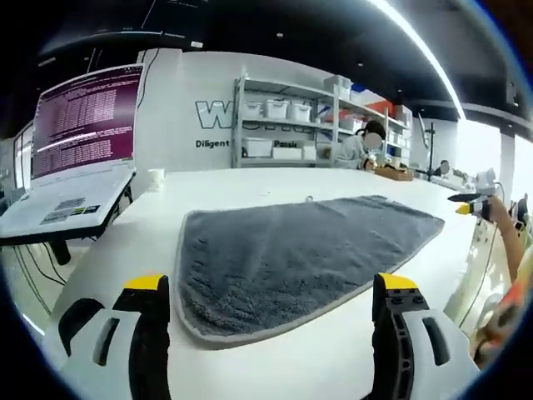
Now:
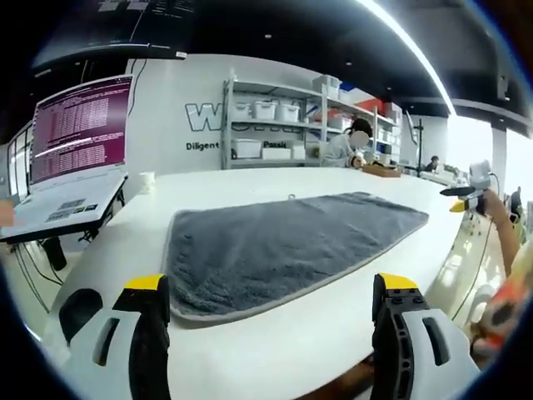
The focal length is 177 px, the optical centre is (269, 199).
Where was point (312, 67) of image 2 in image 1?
[324, 67]
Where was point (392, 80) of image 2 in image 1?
[403, 82]
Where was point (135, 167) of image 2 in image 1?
[143, 163]
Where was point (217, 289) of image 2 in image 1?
[241, 304]
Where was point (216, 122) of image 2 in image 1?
[227, 120]
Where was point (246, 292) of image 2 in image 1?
[274, 307]
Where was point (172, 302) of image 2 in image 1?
[189, 317]
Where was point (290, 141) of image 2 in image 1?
[301, 141]
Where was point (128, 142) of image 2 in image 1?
[137, 136]
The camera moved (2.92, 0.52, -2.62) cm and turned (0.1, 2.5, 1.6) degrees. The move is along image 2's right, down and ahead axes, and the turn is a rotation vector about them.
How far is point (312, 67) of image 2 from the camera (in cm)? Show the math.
Match in image 1: (324, 67)
Lens distortion: too large to triangulate
Depth by eye ≈ 268.3 cm
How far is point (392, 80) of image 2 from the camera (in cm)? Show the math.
Match in image 1: (403, 82)
Lens distortion: too large to triangulate
Depth by eye ≈ 256.9 cm
